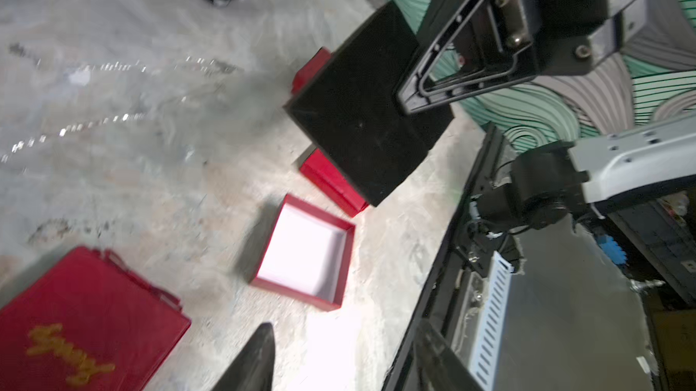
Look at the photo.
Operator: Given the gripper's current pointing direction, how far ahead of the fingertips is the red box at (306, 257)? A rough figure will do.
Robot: 14 centimetres forward.
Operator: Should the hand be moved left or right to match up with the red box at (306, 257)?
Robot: Left, that's it.
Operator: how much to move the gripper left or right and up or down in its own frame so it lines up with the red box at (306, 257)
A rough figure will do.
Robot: You'd move 4 centimetres left and 10 centimetres down.
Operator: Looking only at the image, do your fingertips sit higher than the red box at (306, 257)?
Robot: No.
